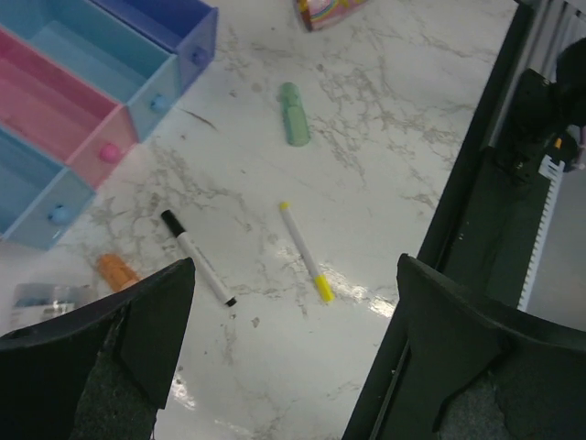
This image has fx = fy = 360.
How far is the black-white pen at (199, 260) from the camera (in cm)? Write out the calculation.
Actual size ≈ 12.3 cm
Edges: (163, 211), (232, 305)
Size in pixels = √((232 − 163)² + (305 − 211)²) = 117 px
Depth = focal length × actual size ÷ size in pixels = 360 × 12.3 ÷ 117 = 37.8 cm
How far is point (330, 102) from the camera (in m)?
0.475
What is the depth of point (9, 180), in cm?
35.2
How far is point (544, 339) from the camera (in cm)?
6.7
